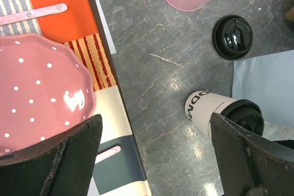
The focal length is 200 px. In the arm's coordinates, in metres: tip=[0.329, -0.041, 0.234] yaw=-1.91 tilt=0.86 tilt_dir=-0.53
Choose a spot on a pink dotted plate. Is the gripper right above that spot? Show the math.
Pink dotted plate: pixel (32, 91)
Where the gripper would land: (131, 97)
Gap right in the picture ≈ -0.159 m
Gap up in the picture ≈ 0.014 m
Picture right, in the arm's axes = (cos(yaw), sin(yaw)) = (cos(-1.91), sin(-1.91)) = (-0.333, -0.943)
Picture up, in the arm's axes = (-sin(yaw), cos(yaw)) = (0.943, -0.333)
Move = gap right × picture right + gap up × picture up = -0.159 × (-0.333, -0.943) + 0.014 × (0.943, -0.333) = (0.066, 0.145) m
Target = tip + move = (0.329, -0.041) + (0.066, 0.145) = (0.395, 0.104) m
Distance to move = √(0.066² + 0.145²) = 0.159 m
Lined up (within 0.02 m)? 0.159 ≥ 0.02, so no
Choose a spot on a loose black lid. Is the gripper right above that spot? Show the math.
Loose black lid: pixel (232, 36)
Where the gripper would land: (131, 97)
Gap right in the picture ≈ 0.195 m
Gap up in the picture ≈ 0.115 m
Picture right, in the arm's axes = (cos(yaw), sin(yaw)) = (cos(-1.91), sin(-1.91)) = (-0.333, -0.943)
Picture up, in the arm's axes = (-sin(yaw), cos(yaw)) = (0.943, -0.333)
Move = gap right × picture right + gap up × picture up = 0.195 × (-0.333, -0.943) + 0.115 × (0.943, -0.333) = (0.044, -0.222) m
Target = tip + move = (0.329, -0.041) + (0.044, -0.222) = (0.373, -0.263) m
Distance to move = √(0.044² + (-0.222)²) = 0.226 m
Lined up (within 0.02 m)? 0.226 ≥ 0.02, so no
